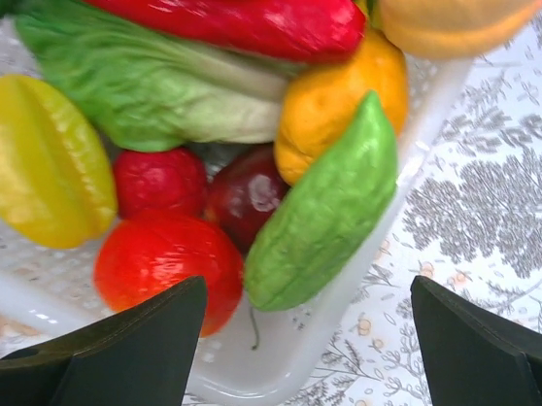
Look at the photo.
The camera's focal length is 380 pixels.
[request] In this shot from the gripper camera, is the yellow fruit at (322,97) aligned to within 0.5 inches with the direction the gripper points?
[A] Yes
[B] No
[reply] [B] No
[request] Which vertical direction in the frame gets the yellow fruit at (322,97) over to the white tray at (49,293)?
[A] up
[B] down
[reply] [B] down
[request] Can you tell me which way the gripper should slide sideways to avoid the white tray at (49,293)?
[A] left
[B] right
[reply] [B] right
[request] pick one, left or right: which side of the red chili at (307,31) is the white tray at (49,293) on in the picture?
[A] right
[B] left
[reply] [B] left
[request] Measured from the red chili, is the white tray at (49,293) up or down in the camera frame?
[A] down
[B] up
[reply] [A] down
